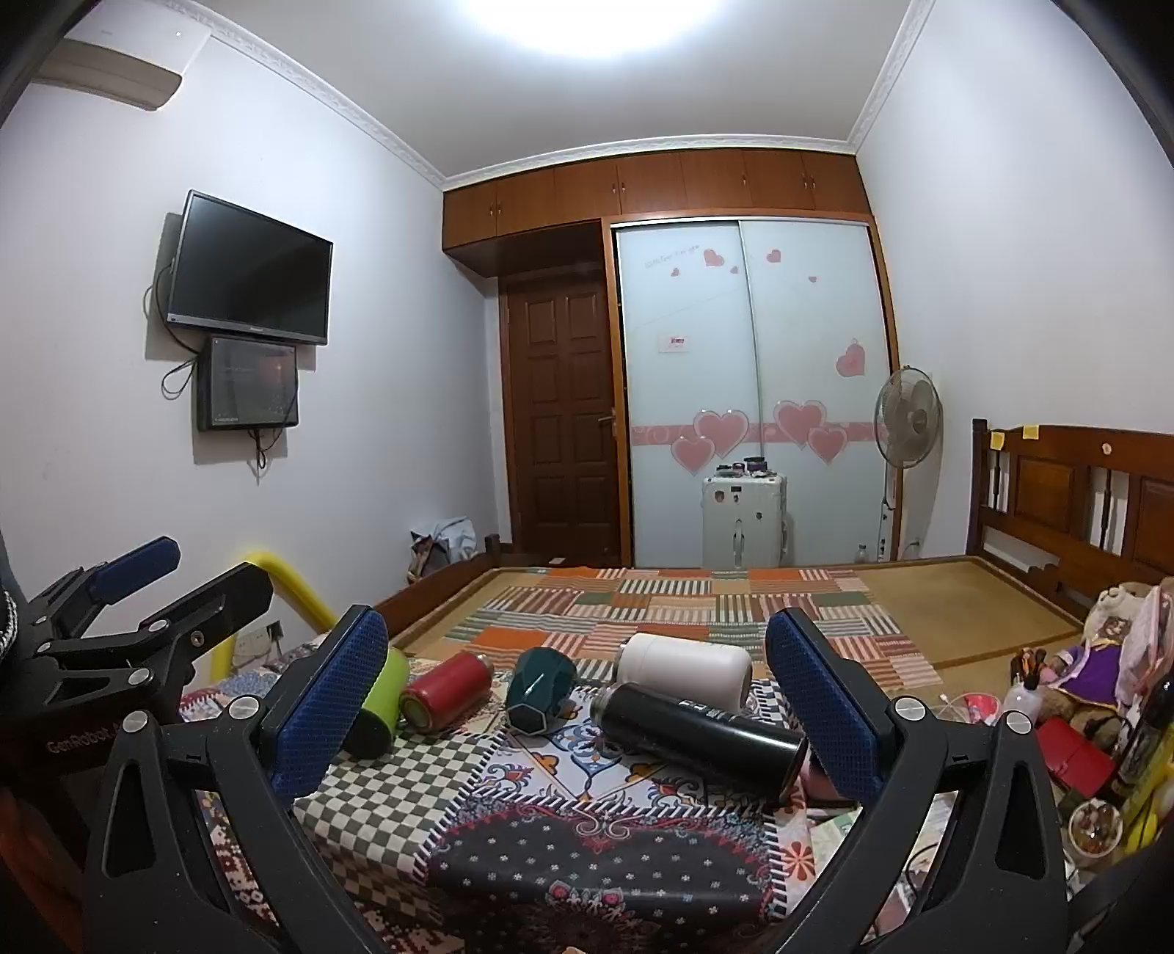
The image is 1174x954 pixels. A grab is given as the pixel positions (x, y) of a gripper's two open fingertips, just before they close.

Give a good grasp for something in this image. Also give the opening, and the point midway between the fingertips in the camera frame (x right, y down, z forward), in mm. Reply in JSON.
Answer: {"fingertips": [[503, 686], [577, 688]], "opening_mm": 82, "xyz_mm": [-36, 217, 459]}

